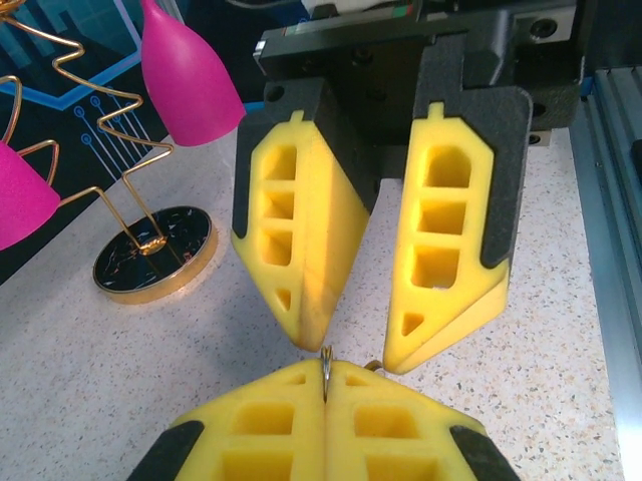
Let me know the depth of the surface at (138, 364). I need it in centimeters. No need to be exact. 38 cm
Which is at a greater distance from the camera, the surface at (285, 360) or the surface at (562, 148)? The surface at (562, 148)
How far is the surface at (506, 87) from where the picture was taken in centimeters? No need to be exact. 9 cm
